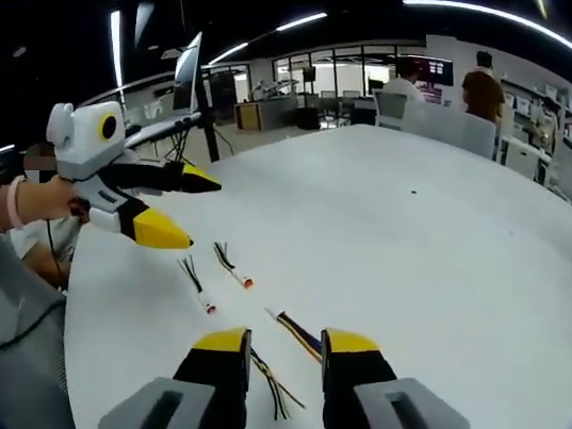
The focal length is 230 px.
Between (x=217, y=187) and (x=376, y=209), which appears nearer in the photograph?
(x=217, y=187)

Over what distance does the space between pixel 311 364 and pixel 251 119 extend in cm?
523.2

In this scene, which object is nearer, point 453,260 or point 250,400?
point 250,400

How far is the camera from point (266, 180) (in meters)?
0.46

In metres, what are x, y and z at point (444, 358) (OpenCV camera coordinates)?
(0.136, 0.117, 0.123)

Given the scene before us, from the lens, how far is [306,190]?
0.40 m

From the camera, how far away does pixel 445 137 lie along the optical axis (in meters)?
0.73

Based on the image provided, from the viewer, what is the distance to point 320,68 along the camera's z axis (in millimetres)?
5128

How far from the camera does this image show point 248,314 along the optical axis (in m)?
0.19

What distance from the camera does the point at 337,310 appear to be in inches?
7.38

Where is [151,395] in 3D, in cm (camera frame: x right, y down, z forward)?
(-4.4, 5.8, 4.5)

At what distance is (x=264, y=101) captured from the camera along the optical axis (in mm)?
4546

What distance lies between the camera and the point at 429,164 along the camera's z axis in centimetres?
49.7

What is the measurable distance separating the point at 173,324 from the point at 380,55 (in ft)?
20.25

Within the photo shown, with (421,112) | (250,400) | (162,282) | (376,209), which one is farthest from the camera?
(421,112)

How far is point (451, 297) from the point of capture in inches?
6.85

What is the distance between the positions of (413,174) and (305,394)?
0.48m

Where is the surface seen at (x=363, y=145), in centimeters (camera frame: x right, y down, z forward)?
(24.5, -22.1, 65.4)

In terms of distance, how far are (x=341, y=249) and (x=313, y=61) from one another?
660.5 centimetres

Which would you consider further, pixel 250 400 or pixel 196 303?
pixel 196 303

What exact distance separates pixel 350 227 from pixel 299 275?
109 mm

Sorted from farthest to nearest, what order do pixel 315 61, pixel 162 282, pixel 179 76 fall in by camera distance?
pixel 315 61, pixel 179 76, pixel 162 282

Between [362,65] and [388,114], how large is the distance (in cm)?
387.6
